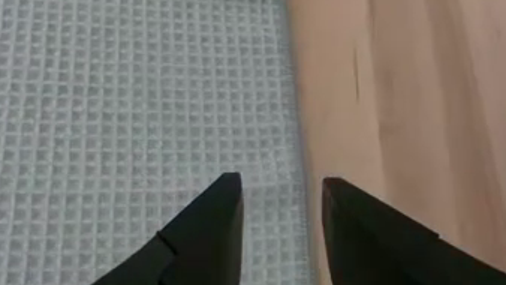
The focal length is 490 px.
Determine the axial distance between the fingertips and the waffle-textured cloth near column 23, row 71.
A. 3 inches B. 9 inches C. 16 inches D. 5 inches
D
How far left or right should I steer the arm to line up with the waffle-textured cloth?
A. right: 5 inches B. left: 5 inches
B
